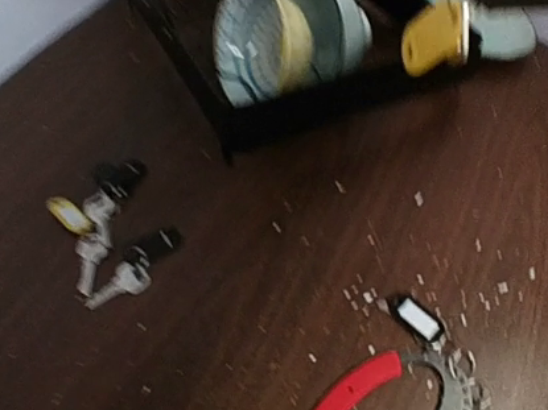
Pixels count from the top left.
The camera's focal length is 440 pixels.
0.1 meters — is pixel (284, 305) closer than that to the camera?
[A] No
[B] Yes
[A] No

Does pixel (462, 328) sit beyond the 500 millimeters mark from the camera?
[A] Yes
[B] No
[B] No

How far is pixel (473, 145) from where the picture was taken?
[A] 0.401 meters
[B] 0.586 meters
[A] 0.401 meters

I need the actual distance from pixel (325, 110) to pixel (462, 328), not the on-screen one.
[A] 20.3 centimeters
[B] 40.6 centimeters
[A] 20.3 centimeters

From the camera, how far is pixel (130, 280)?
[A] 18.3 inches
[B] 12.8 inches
[B] 12.8 inches

